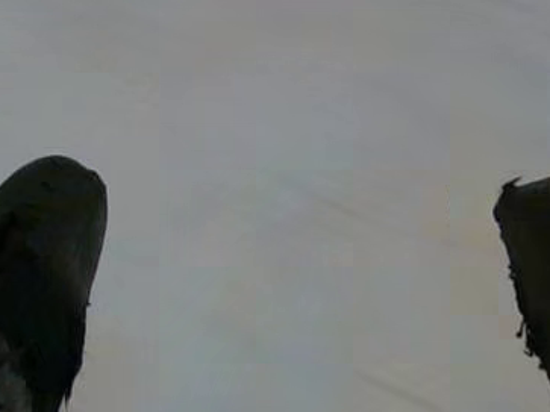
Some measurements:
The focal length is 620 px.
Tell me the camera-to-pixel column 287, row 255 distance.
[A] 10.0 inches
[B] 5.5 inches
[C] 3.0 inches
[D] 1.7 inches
[A] 10.0 inches
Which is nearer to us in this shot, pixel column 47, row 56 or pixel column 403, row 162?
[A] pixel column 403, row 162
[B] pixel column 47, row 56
[A] pixel column 403, row 162
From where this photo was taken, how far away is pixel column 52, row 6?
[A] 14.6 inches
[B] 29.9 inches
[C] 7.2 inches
[A] 14.6 inches
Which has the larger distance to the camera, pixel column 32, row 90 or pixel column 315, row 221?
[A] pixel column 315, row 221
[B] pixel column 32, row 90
[B] pixel column 32, row 90
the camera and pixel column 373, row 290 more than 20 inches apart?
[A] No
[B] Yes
[A] No
